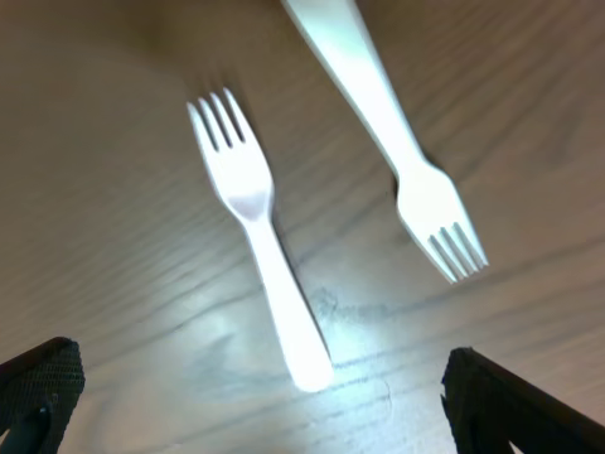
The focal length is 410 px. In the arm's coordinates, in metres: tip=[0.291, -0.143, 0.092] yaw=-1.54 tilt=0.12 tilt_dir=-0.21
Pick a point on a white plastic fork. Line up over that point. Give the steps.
White plastic fork: at (236, 165)
Going straight down, the gripper lands at: (254, 233)
Offset right in the picture ≈ -0.008 m
Offset up in the picture ≈ 0.031 m
Picture right, in the arm's axes = (cos(yaw), sin(yaw)) = (cos(-1.54), sin(-1.54)) = (0.031, -1.000)
Picture up, in the arm's axes = (-sin(yaw), cos(yaw)) = (1.000, 0.031)
Move = offset right * picture right + offset up * picture up = -0.008 * (0.031, -1.000) + 0.031 * (1.000, 0.031) = (0.031, 0.009) m
New position = tip + move = (0.291, -0.143) + (0.031, 0.009) = (0.322, -0.134) m
Length of the move = sqrt(0.031^2 + 0.009^2) = 0.032 m
Lined up already (within 0.02 m)? 0.032 >= 0.02, so no
